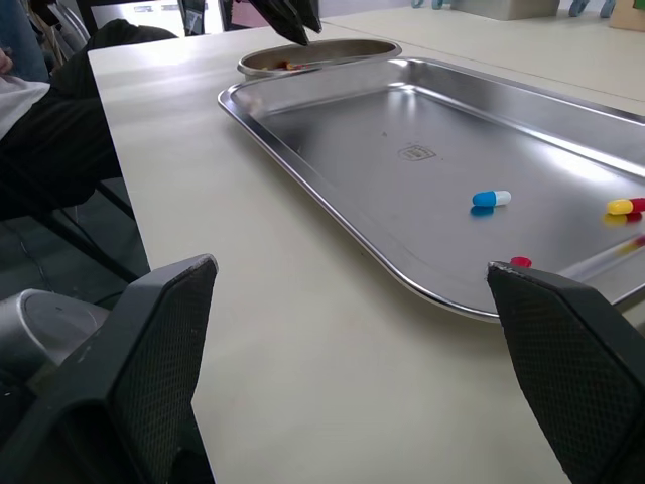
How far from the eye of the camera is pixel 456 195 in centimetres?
22.2

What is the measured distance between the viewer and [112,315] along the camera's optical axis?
66 mm

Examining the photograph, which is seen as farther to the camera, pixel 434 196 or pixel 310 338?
pixel 434 196

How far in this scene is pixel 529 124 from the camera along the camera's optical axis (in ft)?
0.94

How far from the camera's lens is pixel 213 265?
0.323ft

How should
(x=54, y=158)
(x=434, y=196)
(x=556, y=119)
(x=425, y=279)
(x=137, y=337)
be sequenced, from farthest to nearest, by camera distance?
(x=54, y=158)
(x=556, y=119)
(x=434, y=196)
(x=425, y=279)
(x=137, y=337)

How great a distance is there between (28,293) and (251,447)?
0.32 metres

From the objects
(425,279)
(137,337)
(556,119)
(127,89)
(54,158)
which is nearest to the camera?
(137,337)

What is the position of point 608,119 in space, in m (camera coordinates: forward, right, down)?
(0.241, 0.178, -0.077)

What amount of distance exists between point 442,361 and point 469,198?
0.12m

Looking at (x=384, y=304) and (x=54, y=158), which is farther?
(x=54, y=158)

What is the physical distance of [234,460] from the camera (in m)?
0.11

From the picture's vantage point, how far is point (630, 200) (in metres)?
0.20

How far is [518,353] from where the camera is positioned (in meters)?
0.09

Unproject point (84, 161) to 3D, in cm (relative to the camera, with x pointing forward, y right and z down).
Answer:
(91.1, -55.2, -19.1)

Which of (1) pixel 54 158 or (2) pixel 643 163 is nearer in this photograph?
(2) pixel 643 163

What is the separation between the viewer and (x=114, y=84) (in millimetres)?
464

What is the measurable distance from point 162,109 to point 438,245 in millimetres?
314

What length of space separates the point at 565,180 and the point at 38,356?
15.40 inches

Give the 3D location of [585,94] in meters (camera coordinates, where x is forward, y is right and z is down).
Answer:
(0.357, 0.243, -0.138)

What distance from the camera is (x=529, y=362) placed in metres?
0.08

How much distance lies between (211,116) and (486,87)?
0.24 meters

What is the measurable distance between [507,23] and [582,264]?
0.64 meters
